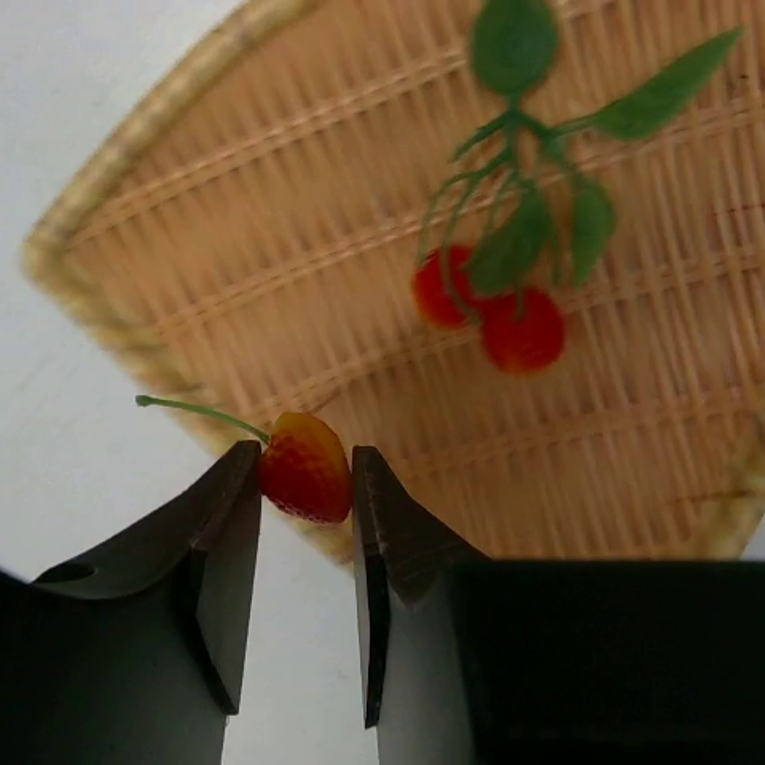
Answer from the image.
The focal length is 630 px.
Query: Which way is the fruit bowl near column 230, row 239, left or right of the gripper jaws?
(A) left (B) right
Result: A
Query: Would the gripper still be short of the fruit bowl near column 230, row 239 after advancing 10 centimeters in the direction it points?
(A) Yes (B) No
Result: B
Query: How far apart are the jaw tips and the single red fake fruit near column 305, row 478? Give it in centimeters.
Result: 1.6 centimeters
